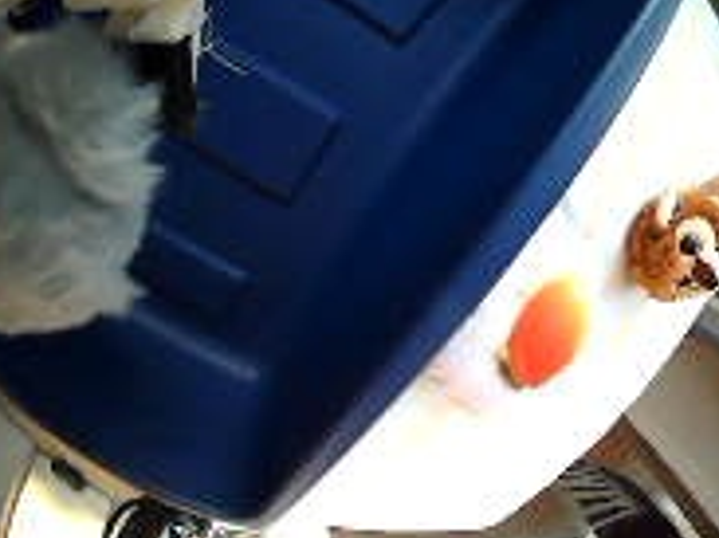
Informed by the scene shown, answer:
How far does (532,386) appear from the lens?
5.02 inches

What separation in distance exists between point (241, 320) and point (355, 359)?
0.348ft

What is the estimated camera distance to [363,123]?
0.13 m

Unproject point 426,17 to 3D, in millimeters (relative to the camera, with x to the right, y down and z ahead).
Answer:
(27, -122, 112)

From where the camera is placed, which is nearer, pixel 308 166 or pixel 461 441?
pixel 308 166

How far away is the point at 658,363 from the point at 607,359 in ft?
0.43

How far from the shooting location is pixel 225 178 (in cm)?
14.0

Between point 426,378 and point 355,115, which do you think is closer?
point 355,115

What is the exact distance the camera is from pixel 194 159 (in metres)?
0.13

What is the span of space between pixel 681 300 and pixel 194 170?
340mm

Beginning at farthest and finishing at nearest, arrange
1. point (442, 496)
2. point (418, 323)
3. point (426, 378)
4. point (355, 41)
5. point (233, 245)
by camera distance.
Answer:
point (442, 496), point (426, 378), point (233, 245), point (355, 41), point (418, 323)

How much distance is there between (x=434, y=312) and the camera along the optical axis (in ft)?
0.22

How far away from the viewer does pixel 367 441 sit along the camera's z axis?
227 millimetres

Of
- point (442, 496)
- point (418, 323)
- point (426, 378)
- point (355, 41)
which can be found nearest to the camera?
point (418, 323)

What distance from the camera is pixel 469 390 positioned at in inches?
5.18

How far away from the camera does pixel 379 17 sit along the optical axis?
11.1 cm

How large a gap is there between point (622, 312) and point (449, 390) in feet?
0.64

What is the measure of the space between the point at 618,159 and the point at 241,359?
284mm

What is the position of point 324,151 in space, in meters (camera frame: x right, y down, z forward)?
(-0.018, -0.056, 0.137)

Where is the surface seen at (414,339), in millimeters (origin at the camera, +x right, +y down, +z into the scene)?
(13, 18, 71)

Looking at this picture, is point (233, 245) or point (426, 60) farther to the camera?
point (233, 245)

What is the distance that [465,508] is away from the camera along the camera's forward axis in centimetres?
30.9

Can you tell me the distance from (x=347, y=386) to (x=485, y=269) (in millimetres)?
52
